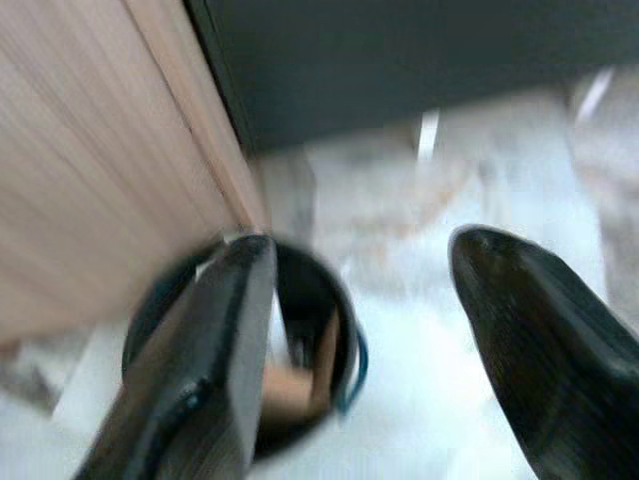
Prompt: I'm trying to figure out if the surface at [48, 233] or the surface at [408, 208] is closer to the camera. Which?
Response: the surface at [48, 233]

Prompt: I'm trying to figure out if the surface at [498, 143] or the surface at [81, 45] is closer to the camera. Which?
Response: the surface at [81, 45]

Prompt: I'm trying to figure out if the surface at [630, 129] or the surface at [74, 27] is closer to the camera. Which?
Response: the surface at [74, 27]

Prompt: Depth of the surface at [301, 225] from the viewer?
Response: 86.6 cm

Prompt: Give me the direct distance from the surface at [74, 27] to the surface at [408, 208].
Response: 67.1 cm

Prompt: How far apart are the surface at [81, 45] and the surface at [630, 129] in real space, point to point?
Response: 106.0 cm

